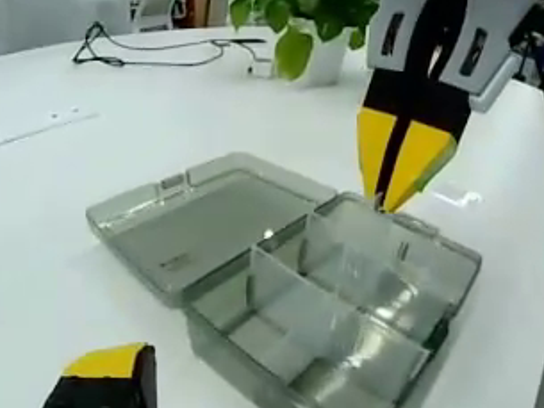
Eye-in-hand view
What's the camera-distance offset of the point at x=173, y=65 beyond the point at x=248, y=196? Use inches.
=> 16.8
Please compare the point at x=405, y=145 and the point at x=270, y=73 and say which is nearer to the camera.
=> point at x=405, y=145
which is nearer, the point at x=493, y=383 or the point at x=362, y=25
=> point at x=493, y=383
Depth of the point at x=493, y=154 from the viewer? Use inches.
=> 20.5
How far off is the point at x=362, y=25 from the point at x=493, y=154? Use inches.
=> 12.9
Find the real distance, not the image one, between the point at x=270, y=73 and the point at x=493, y=383. Use inches.
=> 26.5
